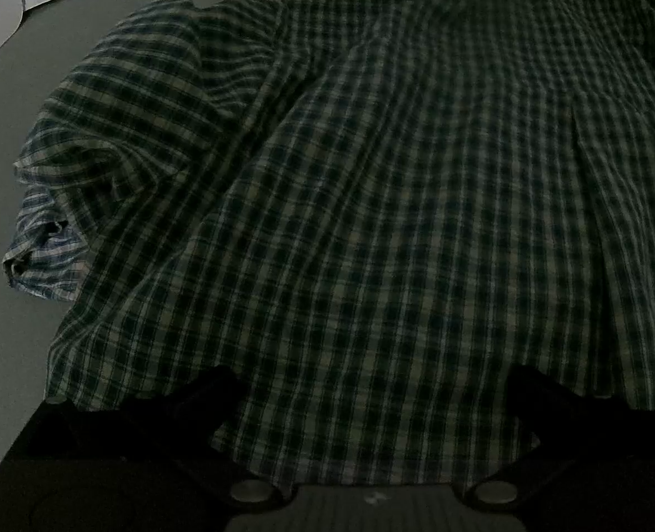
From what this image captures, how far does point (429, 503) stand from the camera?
5.6 centimetres

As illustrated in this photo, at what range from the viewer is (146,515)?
52mm

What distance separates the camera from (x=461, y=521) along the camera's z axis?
0.051 meters

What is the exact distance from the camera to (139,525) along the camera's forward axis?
0.049m

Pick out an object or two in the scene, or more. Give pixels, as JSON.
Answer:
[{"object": "green-and-white checked shirt", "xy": [429, 179]}]

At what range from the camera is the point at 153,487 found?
5.9 cm

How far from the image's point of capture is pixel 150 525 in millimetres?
50

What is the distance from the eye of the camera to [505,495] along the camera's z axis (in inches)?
2.16
